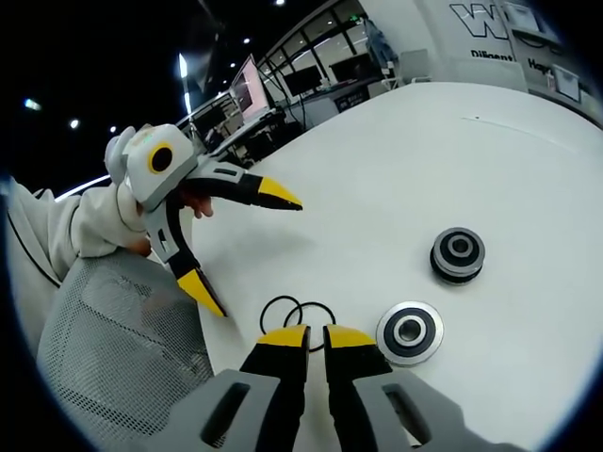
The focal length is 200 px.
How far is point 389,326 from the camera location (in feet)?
0.337

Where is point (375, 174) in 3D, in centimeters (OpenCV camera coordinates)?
(8.9, -7.8, 25.5)

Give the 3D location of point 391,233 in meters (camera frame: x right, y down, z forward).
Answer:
(0.076, 0.001, 0.176)

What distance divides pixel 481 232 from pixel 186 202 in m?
0.310

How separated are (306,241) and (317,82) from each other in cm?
279.5

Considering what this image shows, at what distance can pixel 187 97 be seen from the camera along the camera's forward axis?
3.373 metres

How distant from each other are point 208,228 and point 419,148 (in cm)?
42.9

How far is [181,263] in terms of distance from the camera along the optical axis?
0.146 meters

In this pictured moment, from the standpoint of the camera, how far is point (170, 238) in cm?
15.1

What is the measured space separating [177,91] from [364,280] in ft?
17.364

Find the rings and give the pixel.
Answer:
[296, 314]

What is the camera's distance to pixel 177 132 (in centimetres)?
13.5

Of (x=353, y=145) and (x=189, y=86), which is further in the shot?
(x=189, y=86)

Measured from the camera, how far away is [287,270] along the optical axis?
201 millimetres

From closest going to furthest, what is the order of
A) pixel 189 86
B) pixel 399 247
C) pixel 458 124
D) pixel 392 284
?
pixel 392 284 < pixel 399 247 < pixel 458 124 < pixel 189 86

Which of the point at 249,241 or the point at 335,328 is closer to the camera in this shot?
the point at 335,328

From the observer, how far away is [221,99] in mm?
4177

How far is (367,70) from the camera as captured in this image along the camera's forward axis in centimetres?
180.6
